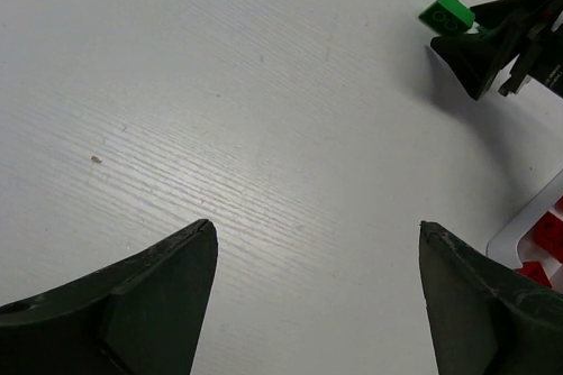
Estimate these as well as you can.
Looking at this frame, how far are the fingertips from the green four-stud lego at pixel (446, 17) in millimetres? 375 mm
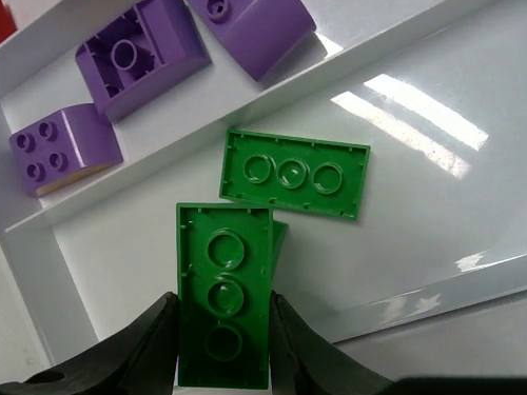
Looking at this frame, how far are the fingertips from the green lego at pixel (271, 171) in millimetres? 70 mm
